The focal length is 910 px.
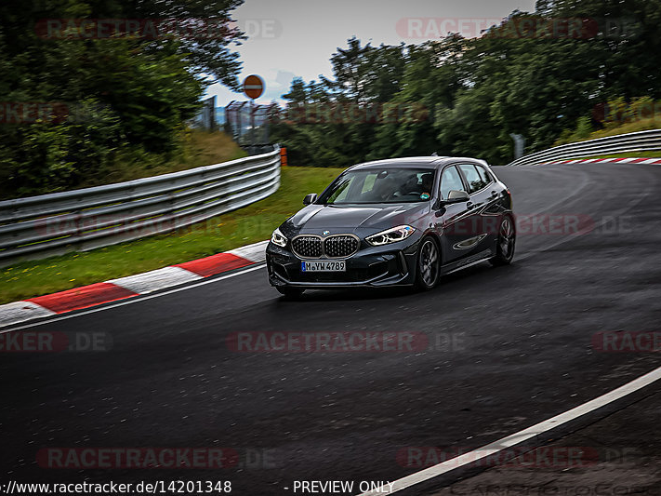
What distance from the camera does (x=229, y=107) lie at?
28.8m

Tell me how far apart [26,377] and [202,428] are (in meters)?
2.49

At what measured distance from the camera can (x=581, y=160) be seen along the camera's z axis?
4192 centimetres

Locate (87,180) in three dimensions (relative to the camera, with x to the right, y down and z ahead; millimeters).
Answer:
(-5263, -1452, 19737)

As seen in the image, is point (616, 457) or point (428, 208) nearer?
point (616, 457)

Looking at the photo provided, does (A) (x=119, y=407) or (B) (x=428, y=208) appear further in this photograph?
(B) (x=428, y=208)

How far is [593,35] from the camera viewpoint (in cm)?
6314

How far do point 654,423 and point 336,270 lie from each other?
5179 mm

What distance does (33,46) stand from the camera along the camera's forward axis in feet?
70.4

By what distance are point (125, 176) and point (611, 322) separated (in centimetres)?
1432

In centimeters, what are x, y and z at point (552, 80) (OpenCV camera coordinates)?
(1601, -1206, 6508)

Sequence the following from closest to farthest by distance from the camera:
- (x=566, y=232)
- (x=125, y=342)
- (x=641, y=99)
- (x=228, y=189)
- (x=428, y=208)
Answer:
1. (x=125, y=342)
2. (x=428, y=208)
3. (x=566, y=232)
4. (x=228, y=189)
5. (x=641, y=99)

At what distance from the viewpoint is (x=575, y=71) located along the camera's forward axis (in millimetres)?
63811

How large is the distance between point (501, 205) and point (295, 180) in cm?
1500

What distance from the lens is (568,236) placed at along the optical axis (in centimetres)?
1420

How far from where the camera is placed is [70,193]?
14.6 metres

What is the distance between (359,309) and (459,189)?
9.13 feet

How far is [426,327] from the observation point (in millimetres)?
8488

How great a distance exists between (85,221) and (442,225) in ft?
22.2

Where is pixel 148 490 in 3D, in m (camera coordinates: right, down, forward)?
(-0.97, 1.29, 4.82)

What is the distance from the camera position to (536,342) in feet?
24.8

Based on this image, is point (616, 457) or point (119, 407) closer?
point (616, 457)

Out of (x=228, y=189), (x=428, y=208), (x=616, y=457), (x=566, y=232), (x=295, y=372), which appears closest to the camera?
(x=616, y=457)
